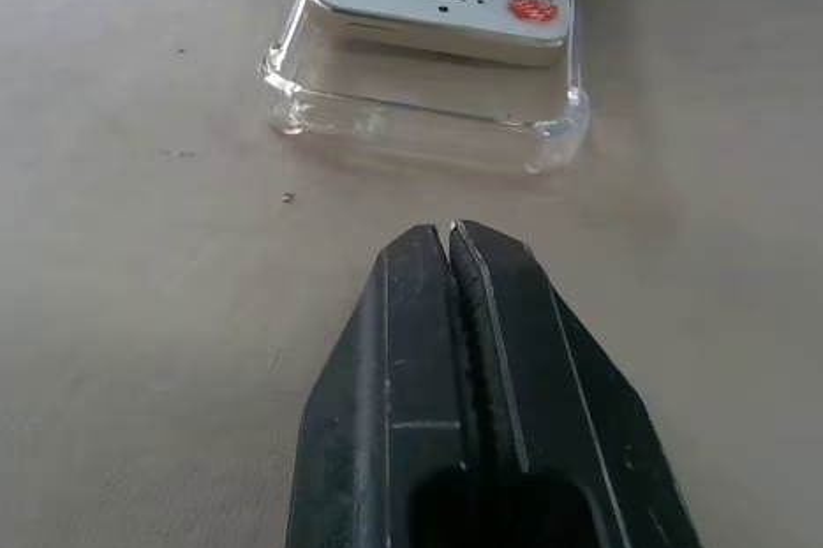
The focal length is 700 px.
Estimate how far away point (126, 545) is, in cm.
8.0
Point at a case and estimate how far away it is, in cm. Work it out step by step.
Location: (390, 99)
Endpoints: (265, 55), (579, 66)
Span in the image = sqrt((579 - 265)^2 + (66 - 55)^2) = 314 px
True span: about 6.5 cm
Distance = focal length * true span / span in the image = 700 * 6.5 / 314 = 14.5 cm
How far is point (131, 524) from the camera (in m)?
0.08
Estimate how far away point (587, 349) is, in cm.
6.8
